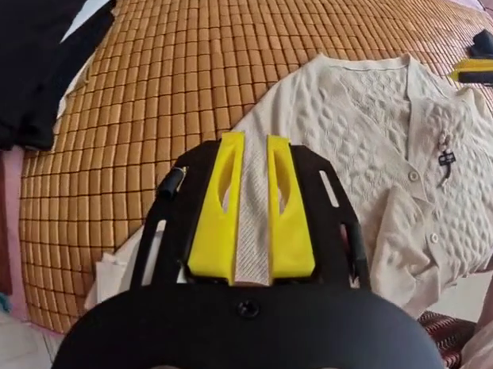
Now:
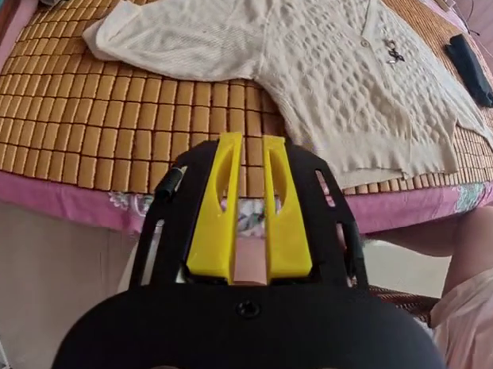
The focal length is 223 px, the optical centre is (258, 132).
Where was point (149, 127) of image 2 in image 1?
hidden
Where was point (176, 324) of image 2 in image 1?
on the gripper
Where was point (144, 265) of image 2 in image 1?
on the gripper
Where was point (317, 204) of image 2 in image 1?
on the gripper
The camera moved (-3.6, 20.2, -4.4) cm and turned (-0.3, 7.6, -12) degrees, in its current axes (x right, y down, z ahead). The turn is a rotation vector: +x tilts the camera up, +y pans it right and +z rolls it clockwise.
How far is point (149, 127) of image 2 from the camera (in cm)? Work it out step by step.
Match in image 1: hidden, so can't triangulate
Estimated depth ≈ 27.6 cm
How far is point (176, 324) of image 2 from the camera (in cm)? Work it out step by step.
Match in image 1: it moves with the camera, so can't triangulate
Estimated depth ≈ 4.0 cm
